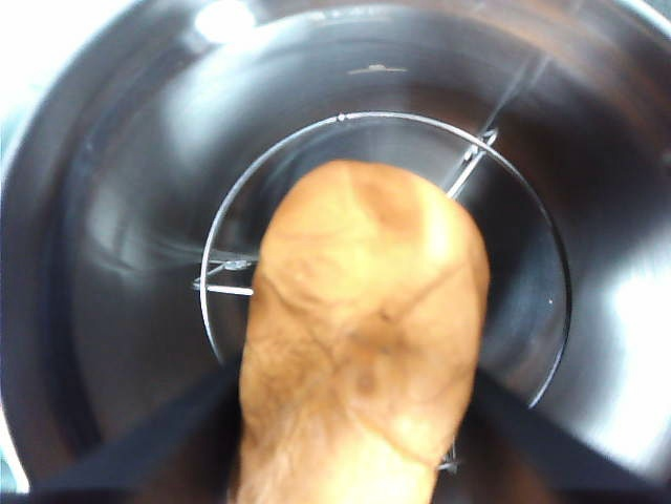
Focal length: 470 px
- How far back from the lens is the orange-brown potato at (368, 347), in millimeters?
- approximately 89 millimeters
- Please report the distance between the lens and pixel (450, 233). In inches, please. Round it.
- approximately 4 inches
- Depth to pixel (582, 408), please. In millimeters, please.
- approximately 152 millimeters
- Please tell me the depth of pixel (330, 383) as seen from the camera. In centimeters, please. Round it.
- approximately 9 centimeters
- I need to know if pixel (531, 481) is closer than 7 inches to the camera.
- yes
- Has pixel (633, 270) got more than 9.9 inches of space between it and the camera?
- no
